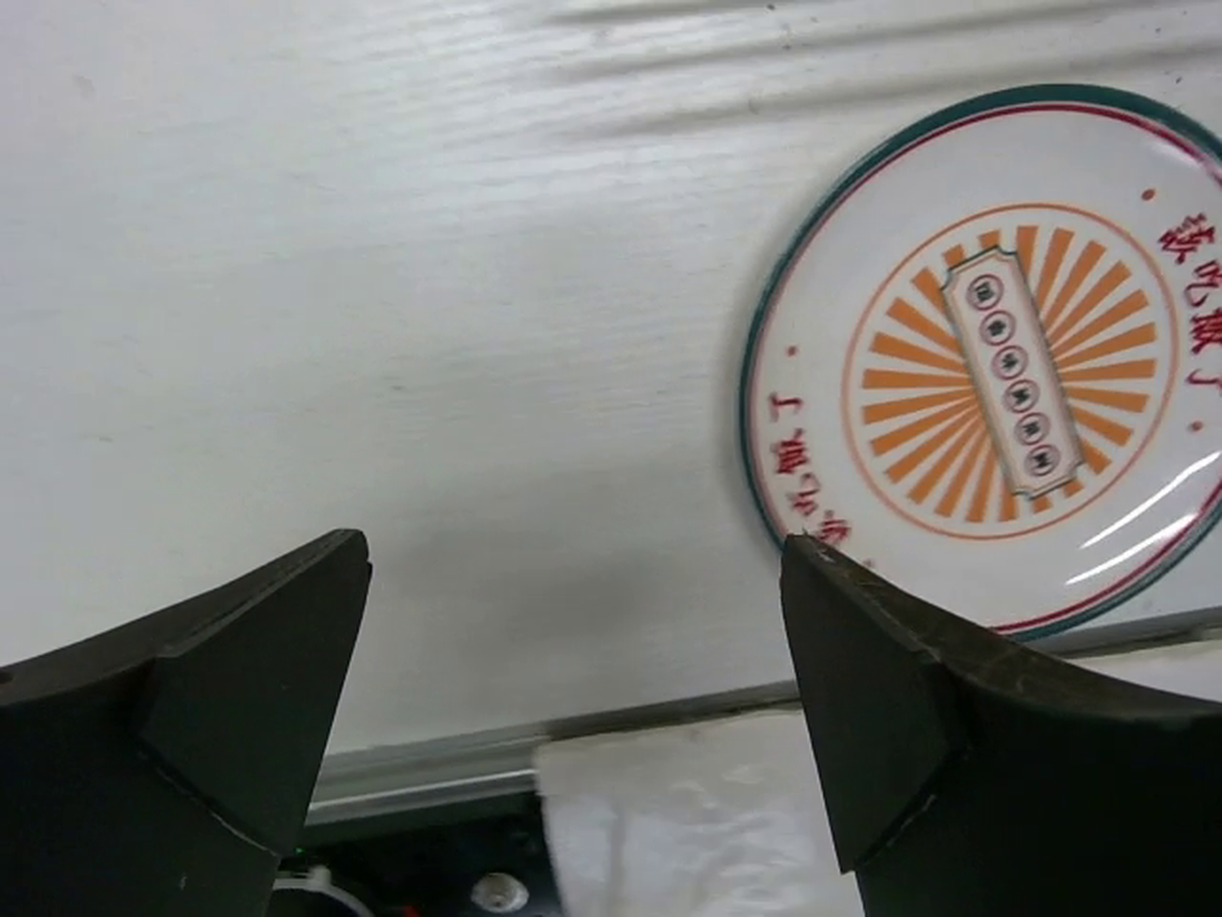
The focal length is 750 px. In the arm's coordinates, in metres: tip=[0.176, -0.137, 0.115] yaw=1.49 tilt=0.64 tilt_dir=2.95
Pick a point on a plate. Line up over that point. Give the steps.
Plate: pixel (1005, 363)
Where the gripper would land: (557, 437)
Offset right in the image ~ 0.148 m
Offset up in the image ~ 0.025 m
Image right, in the arm's axes = (cos(yaw), sin(yaw)) = (cos(1.49), sin(1.49)) = (0.081, 0.997)
Image up, in the arm's axes = (-sin(yaw), cos(yaw)) = (-0.997, 0.081)
Move = offset right * image right + offset up * image up = 0.148 * (0.081, 0.997) + 0.025 * (-0.997, 0.081) = (-0.013, 0.150) m
Goal = tip + move = (0.176, -0.137) + (-0.013, 0.150) = (0.163, 0.013) m
Distance to move = sqrt((-0.013)**2 + 0.150**2) = 0.151 m
Lined up already (within 0.02 m)? 0.151 >= 0.02, so no
